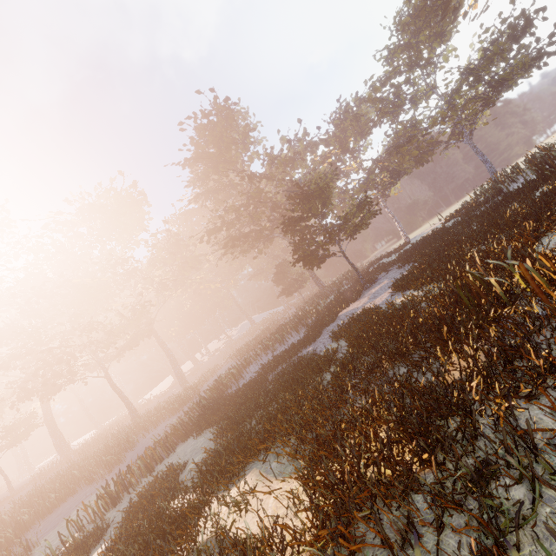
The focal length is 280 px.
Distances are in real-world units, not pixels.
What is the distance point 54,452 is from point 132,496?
3654 inches

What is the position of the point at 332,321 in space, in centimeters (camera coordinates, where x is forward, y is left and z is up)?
(1698, -332, -268)

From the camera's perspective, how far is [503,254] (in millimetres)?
7707

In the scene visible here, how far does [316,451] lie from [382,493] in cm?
170

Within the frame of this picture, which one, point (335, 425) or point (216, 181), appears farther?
point (216, 181)

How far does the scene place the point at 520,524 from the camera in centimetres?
247

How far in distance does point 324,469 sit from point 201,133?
36.2 meters

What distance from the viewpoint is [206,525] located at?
6.14m

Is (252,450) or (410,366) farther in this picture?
(252,450)

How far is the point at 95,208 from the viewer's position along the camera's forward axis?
133ft

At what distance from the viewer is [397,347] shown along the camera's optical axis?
7.16 m

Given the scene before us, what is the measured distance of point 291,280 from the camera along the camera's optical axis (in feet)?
143

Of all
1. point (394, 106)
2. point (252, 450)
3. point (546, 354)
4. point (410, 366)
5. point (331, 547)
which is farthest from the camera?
point (394, 106)

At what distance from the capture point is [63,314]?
34281mm

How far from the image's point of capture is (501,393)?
12.1 ft

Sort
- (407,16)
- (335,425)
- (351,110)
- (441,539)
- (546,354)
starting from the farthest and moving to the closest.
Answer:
(351,110) > (407,16) > (335,425) > (546,354) > (441,539)

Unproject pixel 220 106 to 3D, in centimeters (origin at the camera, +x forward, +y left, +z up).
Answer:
(3138, 652, 1936)

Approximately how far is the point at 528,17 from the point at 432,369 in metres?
32.3

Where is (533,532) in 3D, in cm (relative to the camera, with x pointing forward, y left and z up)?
(246, -227, -226)

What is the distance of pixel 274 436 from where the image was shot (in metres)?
7.75

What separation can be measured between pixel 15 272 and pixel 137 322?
18.5m

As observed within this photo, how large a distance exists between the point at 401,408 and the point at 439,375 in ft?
3.06

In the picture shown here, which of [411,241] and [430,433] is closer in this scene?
[430,433]
